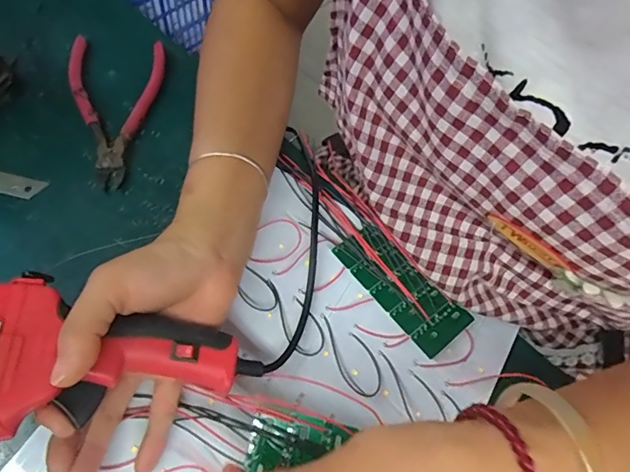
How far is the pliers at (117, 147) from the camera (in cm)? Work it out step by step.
Edges: (160, 40), (105, 190)
True span parallel to the image plane ≈ 13.7 cm
Span in the image = sqrt((160 - 105)^2 + (190 - 40)^2) = 160 px
Focal length ≈ 470 px
Depth = focal length * true span / span in the image = 470 * 13.7 / 160 = 40.2 cm
